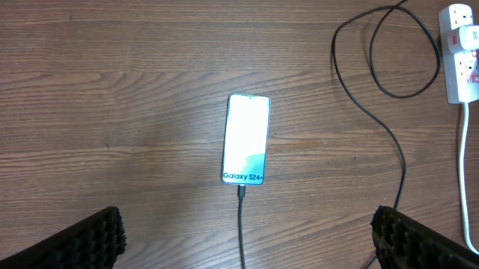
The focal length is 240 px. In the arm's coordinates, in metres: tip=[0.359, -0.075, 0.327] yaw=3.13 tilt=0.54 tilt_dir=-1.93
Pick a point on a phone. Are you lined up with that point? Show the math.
Phone: pixel (248, 107)
Going straight down, the gripper lands at: (200, 163)
Offset right in the image ≈ 0.083 m
Offset up in the image ≈ 0.101 m
Image right, in the arm's axes = (cos(yaw), sin(yaw)) = (cos(3.13), sin(3.13)) = (-1.000, 0.012)
Image up, in the arm's axes = (-sin(yaw), cos(yaw)) = (-0.012, -1.000)
Move = offset right · image right + offset up · image up = 0.083 · (-1.000, 0.012) + 0.101 · (-0.012, -1.000) = (-0.084, -0.100) m
Goal = tip + move = (0.359, -0.075) + (-0.084, -0.100) = (0.275, -0.175) m
Distance to move = √((-0.084)² + (-0.100)²) = 0.131 m
Lined up (within 0.02 m)? 0.131 ≥ 0.02, so no
